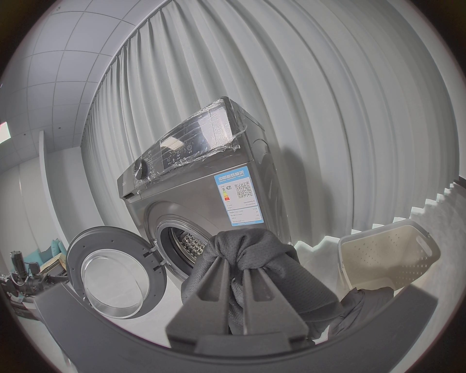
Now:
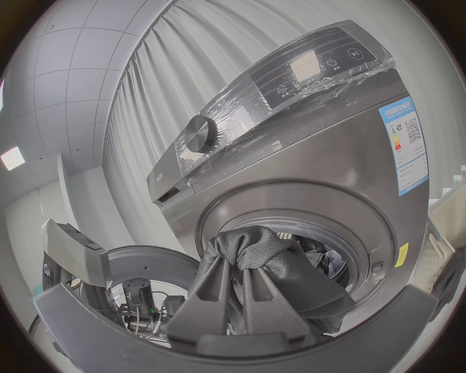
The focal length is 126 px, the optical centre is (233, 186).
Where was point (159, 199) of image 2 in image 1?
[124, 197]
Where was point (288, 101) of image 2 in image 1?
[170, 167]
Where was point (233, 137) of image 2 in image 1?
[153, 176]
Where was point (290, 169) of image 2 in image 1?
[175, 198]
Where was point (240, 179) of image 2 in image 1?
[158, 197]
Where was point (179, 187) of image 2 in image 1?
[134, 193]
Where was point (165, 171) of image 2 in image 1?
[127, 180]
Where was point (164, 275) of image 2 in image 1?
[123, 247]
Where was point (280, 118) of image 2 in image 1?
[169, 173]
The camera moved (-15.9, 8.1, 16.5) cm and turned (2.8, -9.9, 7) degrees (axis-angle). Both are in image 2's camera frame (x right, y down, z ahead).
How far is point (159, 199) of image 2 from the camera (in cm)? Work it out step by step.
Same point in image 1: (124, 197)
Lens distortion: too large to triangulate
Estimated depth ≈ 34.3 cm
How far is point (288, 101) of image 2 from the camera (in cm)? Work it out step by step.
Same point in image 1: (170, 167)
Lens distortion: too large to triangulate
Estimated depth ≈ 11.9 cm
